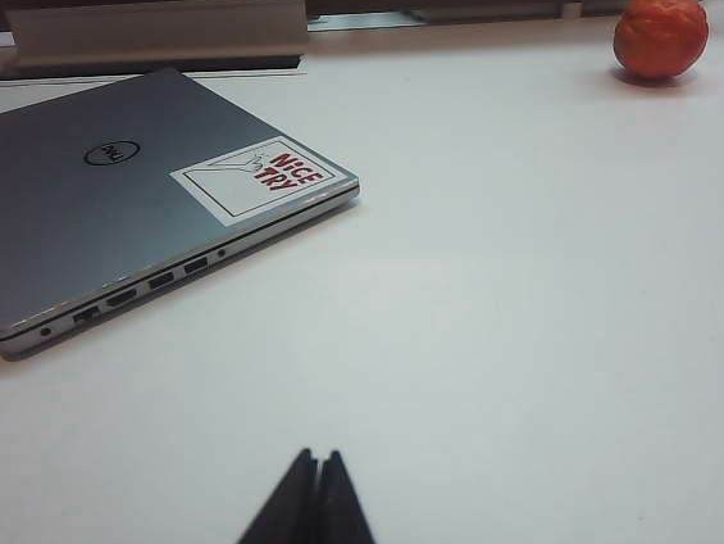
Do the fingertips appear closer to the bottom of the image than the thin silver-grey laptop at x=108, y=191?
Yes.
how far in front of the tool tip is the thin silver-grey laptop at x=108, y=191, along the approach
It's 29.1 cm.
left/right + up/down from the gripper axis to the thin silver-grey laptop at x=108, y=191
You'd move 17.9 cm to the left and 9.3 cm down.
